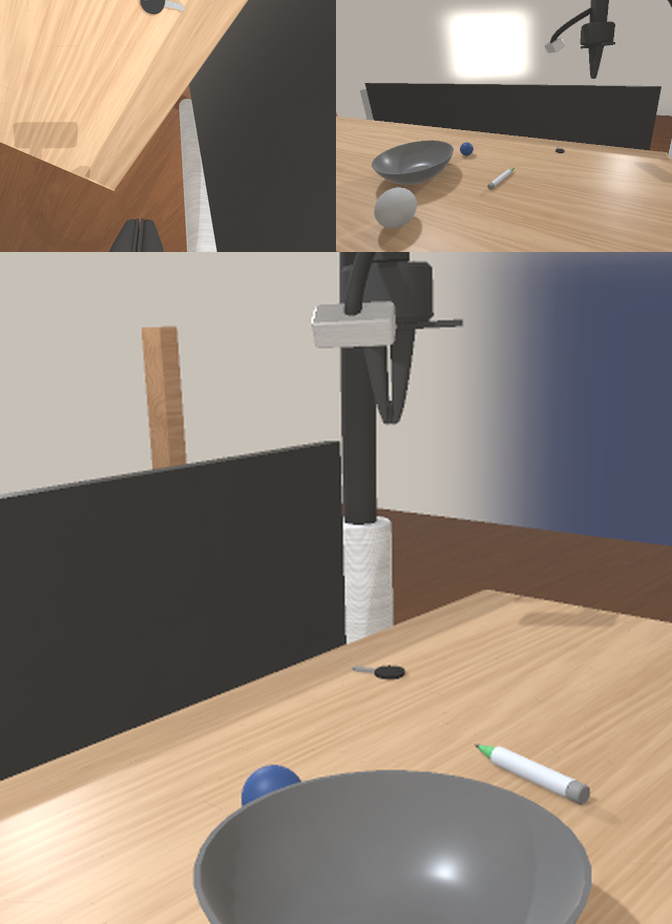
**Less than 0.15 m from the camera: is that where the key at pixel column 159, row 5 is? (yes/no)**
no

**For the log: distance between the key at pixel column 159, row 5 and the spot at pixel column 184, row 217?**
Around 1.793 m, point to point.

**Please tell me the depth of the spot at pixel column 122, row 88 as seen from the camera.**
The spot at pixel column 122, row 88 sits about 0.305 m away.

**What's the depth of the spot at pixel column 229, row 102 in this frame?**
Its depth is about 0.696 m.

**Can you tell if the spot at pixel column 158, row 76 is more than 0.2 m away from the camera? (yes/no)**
yes

